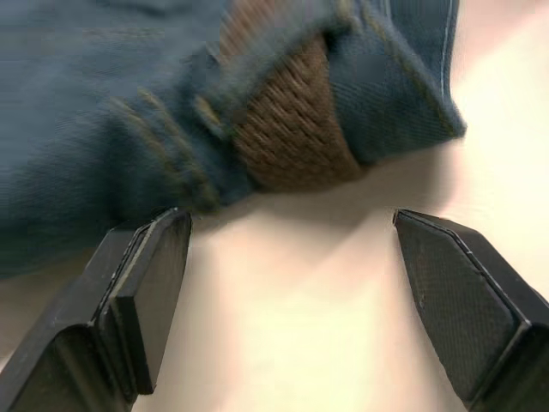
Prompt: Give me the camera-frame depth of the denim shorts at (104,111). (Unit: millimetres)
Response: 88 millimetres.

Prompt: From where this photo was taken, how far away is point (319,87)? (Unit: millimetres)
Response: 82 millimetres.

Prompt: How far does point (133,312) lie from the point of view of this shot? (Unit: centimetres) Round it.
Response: 6 centimetres.

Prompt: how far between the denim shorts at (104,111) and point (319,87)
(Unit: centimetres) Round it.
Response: 6 centimetres.

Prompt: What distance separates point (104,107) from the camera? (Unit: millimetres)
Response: 90 millimetres.

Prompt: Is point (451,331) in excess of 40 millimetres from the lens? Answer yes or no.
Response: Yes.

